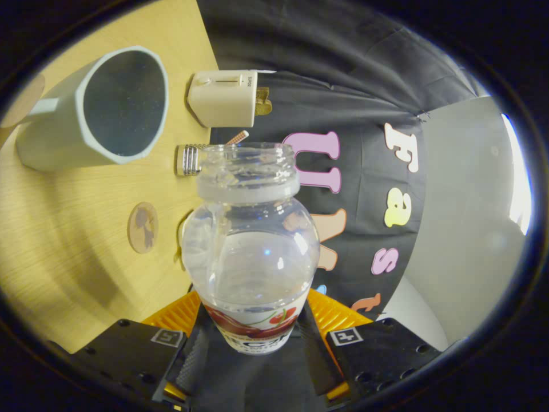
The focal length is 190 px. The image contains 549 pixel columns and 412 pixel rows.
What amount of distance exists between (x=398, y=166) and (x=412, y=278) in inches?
41.93

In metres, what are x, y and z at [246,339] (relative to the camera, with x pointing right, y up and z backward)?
(-0.015, -0.096, -0.089)

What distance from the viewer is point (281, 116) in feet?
2.604

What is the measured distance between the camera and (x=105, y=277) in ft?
0.413

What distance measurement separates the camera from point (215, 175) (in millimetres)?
70

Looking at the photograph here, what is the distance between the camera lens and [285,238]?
0.251 feet

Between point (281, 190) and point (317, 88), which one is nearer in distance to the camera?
point (281, 190)

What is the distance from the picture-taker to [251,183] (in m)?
0.070

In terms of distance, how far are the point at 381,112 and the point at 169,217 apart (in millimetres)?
1217

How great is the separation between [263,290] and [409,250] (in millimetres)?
1337

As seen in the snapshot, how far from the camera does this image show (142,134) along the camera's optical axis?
0.084 m

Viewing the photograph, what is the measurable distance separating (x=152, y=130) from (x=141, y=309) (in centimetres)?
27.0

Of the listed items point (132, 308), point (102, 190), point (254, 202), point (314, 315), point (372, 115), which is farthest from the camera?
point (372, 115)

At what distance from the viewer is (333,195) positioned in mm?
856

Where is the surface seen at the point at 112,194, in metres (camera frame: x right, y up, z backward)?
(-0.185, 0.018, -0.155)

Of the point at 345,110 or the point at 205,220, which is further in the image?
the point at 345,110

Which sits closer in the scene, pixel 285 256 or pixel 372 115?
pixel 285 256

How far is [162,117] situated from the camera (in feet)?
0.298

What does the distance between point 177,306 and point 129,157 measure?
0.105m

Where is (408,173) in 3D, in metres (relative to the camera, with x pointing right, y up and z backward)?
(0.834, 0.240, -0.926)

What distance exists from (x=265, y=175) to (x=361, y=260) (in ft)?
3.425

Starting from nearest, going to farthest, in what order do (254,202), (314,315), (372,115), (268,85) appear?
(254,202)
(314,315)
(268,85)
(372,115)

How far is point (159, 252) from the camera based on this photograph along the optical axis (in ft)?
0.886
